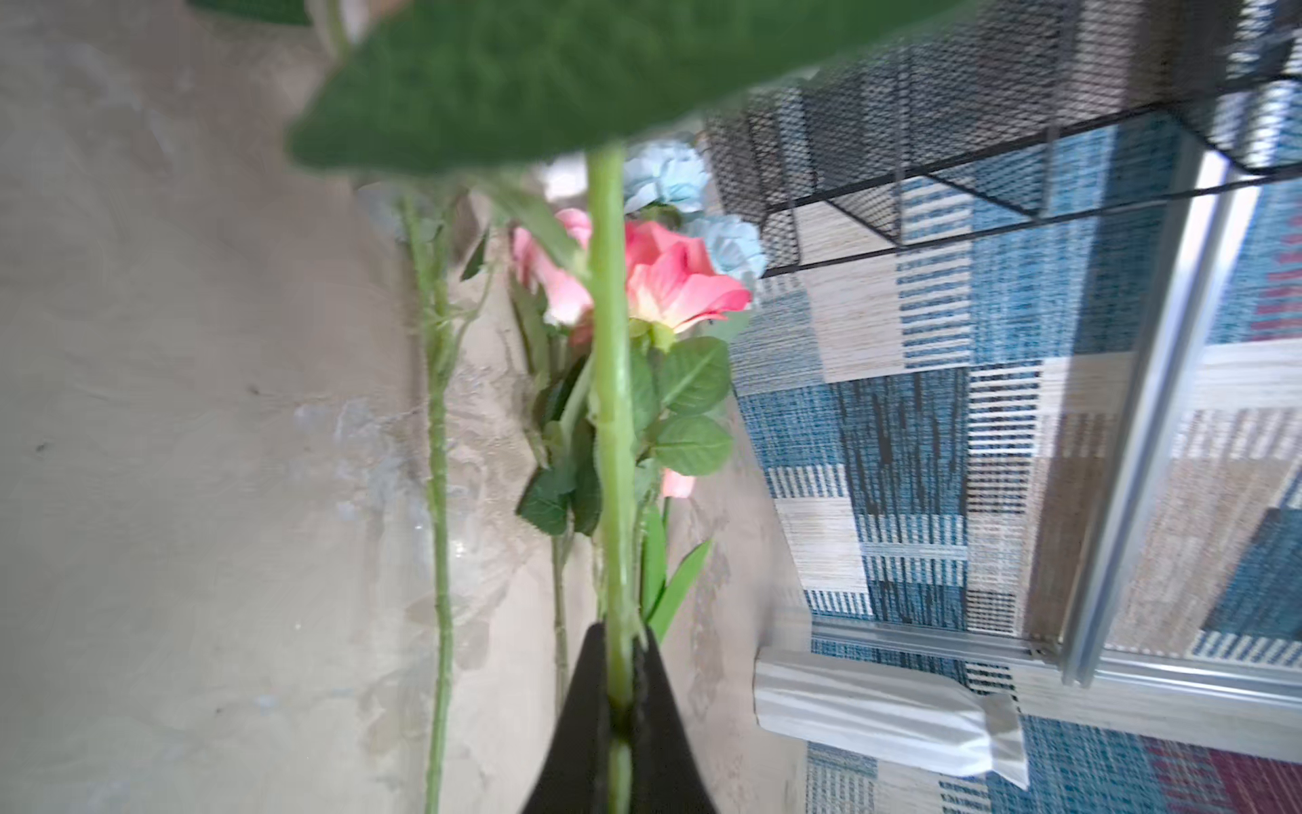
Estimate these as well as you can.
Input: In the photo, compared with the pink rose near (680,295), is the big leaf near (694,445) down or up?
a) down b) up
Output: a
Input: Is the big leaf too wide for the robot's fingers, which open to 20 millimeters?
a) No b) Yes
Output: b
